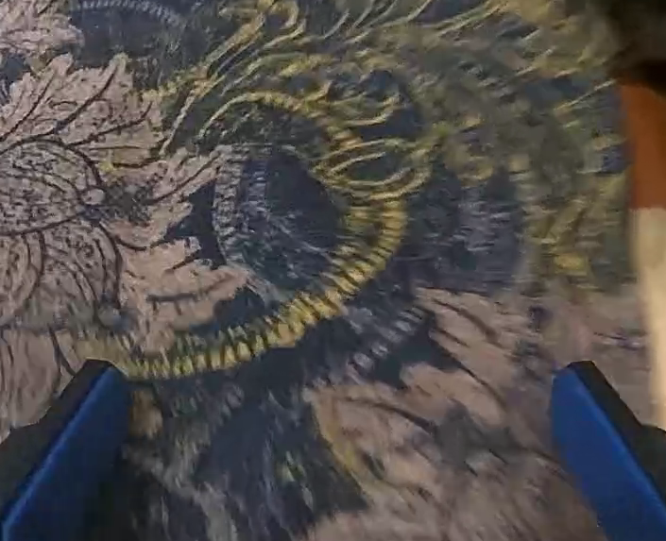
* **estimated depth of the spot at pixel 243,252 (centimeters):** 12.9
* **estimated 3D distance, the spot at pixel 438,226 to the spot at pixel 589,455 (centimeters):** 6.4
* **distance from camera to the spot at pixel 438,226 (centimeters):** 13.6
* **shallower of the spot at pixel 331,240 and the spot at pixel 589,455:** spot at pixel 589,455
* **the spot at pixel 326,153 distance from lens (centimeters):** 14.2
